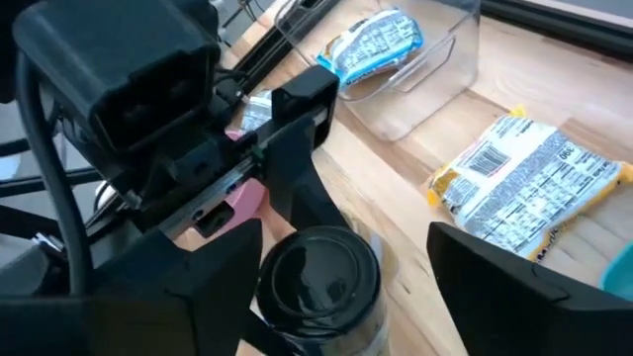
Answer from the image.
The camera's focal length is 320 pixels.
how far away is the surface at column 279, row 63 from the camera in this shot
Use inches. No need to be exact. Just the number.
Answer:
24
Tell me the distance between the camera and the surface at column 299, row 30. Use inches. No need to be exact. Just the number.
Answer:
23
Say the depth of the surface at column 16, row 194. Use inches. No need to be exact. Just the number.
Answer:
19
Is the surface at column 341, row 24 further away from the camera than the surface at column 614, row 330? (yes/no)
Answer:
yes
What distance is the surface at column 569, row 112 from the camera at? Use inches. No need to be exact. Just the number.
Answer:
12
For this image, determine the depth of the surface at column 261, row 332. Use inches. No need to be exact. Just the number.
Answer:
5
